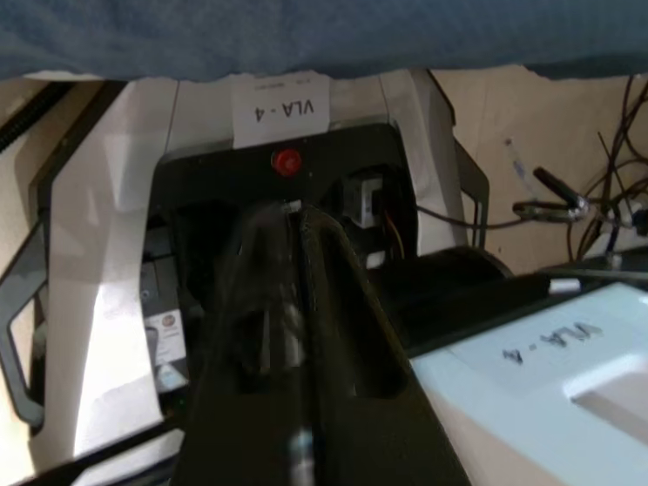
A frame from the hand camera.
Find the depth of point <120, 351>. [millimeters]
532
camera to point <176, 4> distance pls
[millimeters]
197
point <370, 226> or point <553, 103> nearer to camera
point <370, 226>
Please tell me the depth of point <556, 404> as seen from the camera. [millimeters]
279
What distance is point <547, 117> from the camera at? [millimeters]
1073
Please estimate how far point <508, 178> lies from point <176, 4>. [millimeters]
969
From the camera's point of view, is point <508, 178> more than 1900 millimetres away? Reply YES or NO.
NO
